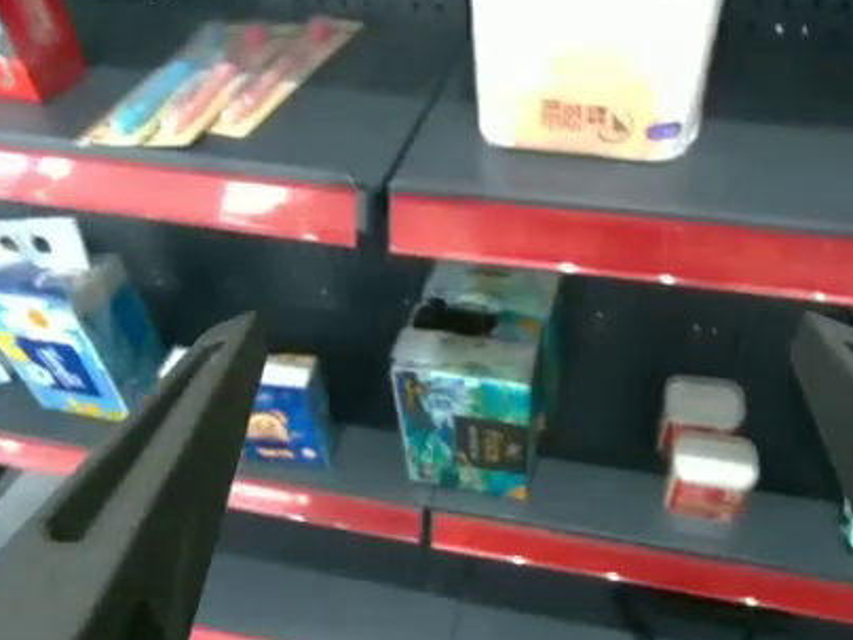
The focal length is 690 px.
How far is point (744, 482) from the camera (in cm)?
69.2
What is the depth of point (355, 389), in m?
0.844
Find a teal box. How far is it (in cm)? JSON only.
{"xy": [66, 322], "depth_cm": 69.5}
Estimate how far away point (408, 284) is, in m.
0.831
